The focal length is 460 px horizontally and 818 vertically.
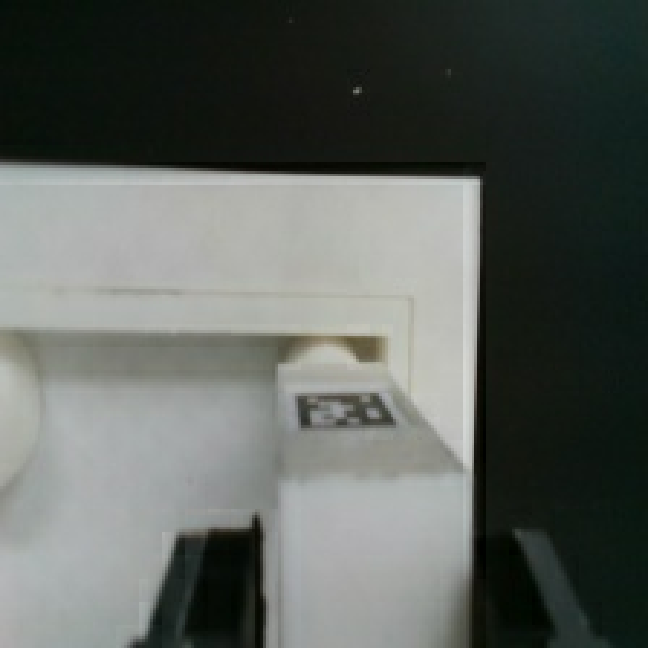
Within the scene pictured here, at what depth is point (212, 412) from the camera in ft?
0.54

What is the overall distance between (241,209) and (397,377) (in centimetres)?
5.5

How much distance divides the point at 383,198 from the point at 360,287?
0.054 ft

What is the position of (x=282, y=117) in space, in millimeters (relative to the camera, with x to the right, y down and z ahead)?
(-16, -39, 159)

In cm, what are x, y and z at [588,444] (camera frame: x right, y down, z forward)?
(9.9, 2.7, 17.5)

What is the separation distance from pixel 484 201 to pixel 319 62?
65mm

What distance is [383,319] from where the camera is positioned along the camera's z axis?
5.41 inches

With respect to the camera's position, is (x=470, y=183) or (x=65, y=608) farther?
(x=65, y=608)

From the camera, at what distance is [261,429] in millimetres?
165

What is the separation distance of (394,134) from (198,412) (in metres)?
0.09

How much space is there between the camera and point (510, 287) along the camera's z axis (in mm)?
168

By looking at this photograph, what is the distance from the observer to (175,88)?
15.6cm

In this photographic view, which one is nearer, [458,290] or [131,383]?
[458,290]

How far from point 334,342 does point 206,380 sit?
0.05m

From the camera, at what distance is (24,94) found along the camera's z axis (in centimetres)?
15.2

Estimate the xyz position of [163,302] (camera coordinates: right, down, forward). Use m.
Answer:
(-0.048, -0.003, 0.133)

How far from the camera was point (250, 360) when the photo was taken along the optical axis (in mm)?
162

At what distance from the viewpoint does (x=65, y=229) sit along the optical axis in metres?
0.13

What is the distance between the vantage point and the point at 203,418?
16.3 cm

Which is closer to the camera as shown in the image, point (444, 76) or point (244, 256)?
point (244, 256)

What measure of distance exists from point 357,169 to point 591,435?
0.11 m
